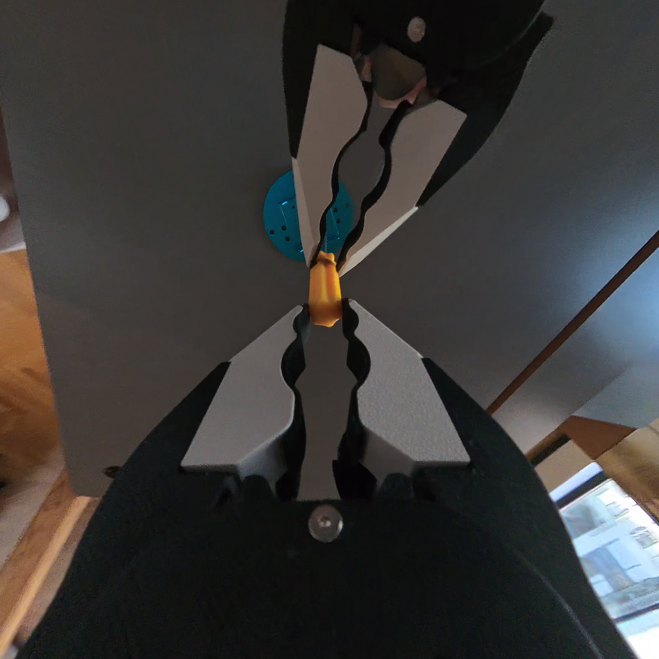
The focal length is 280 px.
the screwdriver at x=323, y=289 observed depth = 14.1 centimeters
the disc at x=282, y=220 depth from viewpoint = 24.6 centimeters
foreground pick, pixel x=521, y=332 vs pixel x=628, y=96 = Pixel x=628, y=96
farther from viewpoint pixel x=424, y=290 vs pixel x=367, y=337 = Pixel x=424, y=290
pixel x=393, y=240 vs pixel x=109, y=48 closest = Pixel x=109, y=48
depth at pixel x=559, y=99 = 22.5 centimeters
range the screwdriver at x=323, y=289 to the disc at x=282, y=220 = 13.5 centimeters
